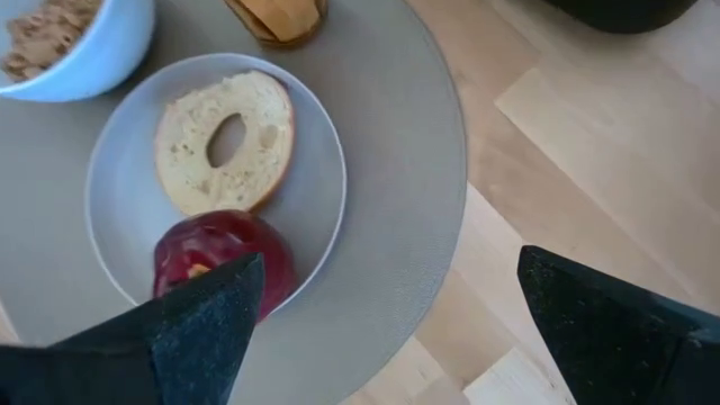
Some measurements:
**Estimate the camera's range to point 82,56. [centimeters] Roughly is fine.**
approximately 22 centimeters

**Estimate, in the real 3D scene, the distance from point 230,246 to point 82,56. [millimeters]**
approximately 154 millimeters

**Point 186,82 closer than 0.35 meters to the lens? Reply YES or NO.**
YES

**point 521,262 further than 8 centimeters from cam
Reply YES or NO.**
YES

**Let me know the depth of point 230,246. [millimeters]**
approximately 179 millimeters

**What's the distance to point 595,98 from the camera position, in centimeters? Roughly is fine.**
approximately 23 centimeters

